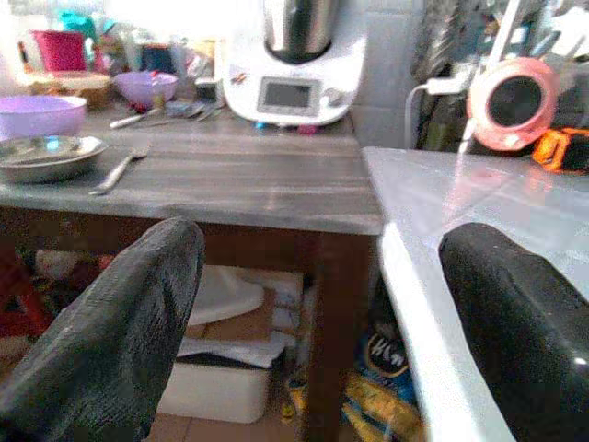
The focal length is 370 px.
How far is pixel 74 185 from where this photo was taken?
16.91 inches

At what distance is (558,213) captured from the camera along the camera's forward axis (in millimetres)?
433

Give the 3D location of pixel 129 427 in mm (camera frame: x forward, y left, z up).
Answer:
(62, 27, -36)

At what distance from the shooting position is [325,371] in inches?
20.53

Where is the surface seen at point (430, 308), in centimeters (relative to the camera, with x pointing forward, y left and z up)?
(25.4, -9.7, -6.5)

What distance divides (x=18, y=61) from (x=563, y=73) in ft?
3.137

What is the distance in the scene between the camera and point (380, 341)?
778 mm

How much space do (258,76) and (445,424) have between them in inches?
27.81

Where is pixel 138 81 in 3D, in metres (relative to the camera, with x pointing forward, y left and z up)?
(0.893, 0.370, 0.322)

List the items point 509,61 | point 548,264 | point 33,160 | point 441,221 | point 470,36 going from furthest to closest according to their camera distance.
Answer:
point 470,36 → point 509,61 → point 33,160 → point 441,221 → point 548,264

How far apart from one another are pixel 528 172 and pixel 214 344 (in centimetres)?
69.5

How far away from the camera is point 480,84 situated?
0.605 meters

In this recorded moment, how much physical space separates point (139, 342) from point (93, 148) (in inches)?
19.67

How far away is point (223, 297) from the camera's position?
35.33 inches

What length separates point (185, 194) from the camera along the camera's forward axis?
42.2cm

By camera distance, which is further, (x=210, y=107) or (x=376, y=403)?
(x=210, y=107)

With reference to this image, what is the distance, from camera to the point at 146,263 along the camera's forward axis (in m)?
0.071

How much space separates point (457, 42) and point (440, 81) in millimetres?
137

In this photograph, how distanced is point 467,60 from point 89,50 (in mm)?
898

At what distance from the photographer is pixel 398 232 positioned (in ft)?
1.193

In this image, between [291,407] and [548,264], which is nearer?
[548,264]

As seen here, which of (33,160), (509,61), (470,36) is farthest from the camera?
(470,36)

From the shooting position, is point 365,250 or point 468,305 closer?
point 468,305
